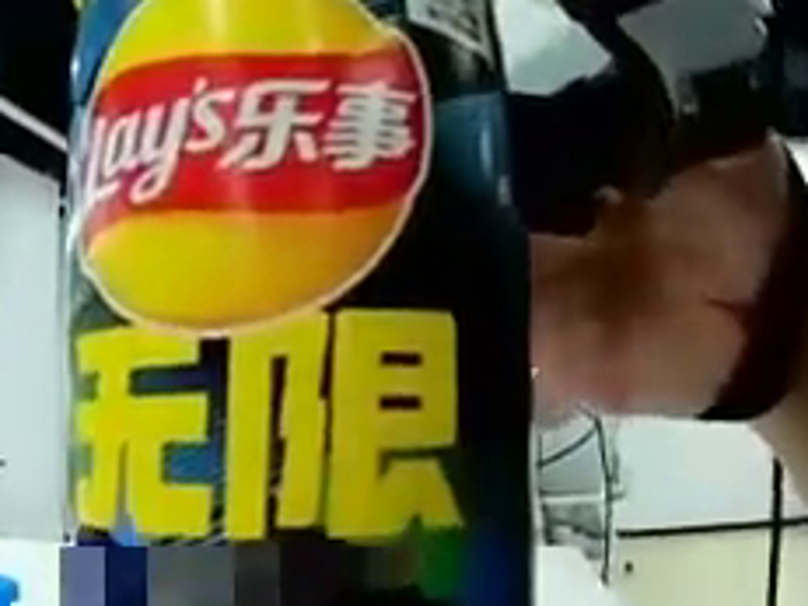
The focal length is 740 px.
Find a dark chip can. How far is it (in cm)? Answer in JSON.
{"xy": [302, 274], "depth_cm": 7.2}
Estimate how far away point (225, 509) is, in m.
0.07
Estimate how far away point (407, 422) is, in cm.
7.3
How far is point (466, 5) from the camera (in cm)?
8.3
